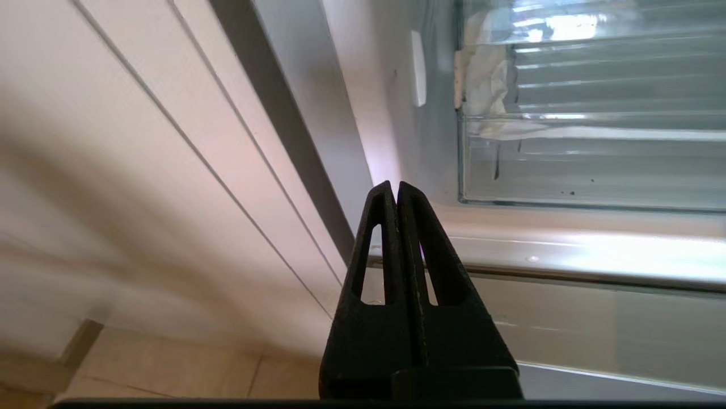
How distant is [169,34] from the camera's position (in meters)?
0.160

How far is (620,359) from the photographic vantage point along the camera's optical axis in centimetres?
22.6

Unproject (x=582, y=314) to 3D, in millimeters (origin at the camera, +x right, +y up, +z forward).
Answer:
(151, -77, 247)

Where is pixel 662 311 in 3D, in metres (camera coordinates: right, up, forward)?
(0.196, -0.071, 0.233)

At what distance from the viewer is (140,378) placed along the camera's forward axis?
1033 mm

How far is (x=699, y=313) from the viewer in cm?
22.7

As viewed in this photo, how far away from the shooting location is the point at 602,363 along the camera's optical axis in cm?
22.8

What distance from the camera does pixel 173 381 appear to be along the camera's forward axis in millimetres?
1014

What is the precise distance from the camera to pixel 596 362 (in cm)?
22.9

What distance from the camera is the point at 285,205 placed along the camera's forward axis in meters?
0.269

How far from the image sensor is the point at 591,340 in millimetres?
236

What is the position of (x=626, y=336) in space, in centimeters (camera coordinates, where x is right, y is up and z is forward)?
(17.1, -8.6, 23.1)
